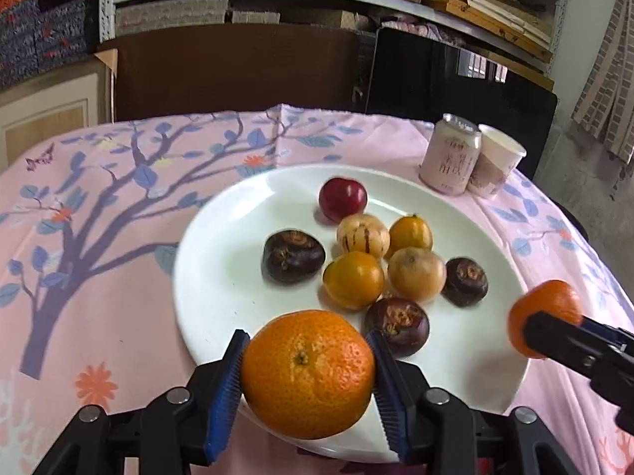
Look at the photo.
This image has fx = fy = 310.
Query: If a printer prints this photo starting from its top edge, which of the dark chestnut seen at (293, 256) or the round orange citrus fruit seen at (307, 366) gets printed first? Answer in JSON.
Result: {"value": "the dark chestnut"}
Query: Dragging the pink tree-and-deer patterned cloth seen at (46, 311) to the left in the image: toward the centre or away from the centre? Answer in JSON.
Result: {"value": "away from the centre"}
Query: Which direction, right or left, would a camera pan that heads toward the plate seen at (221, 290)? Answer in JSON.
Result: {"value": "left"}
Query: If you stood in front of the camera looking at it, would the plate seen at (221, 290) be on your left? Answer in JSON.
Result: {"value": "no"}
